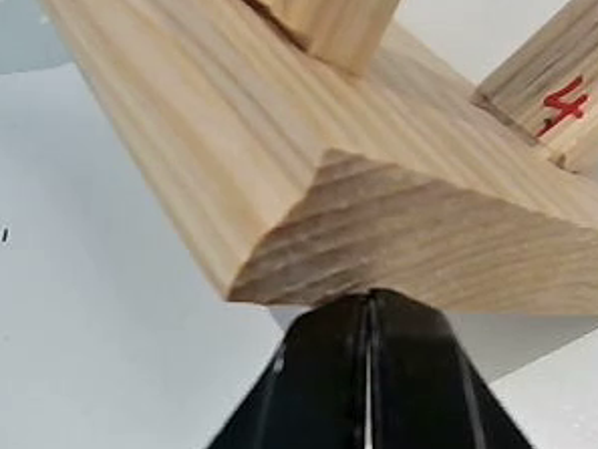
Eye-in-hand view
The 3D distance between the spot at (x=113, y=365) and the spot at (x=77, y=19) comes to 14.5cm.
When the spot at (x=592, y=425) and the spot at (x=113, y=365) are compared by distance to the camera, the closer is the spot at (x=592, y=425).
Looking through the camera, the spot at (x=266, y=222) is about 7.4cm away.
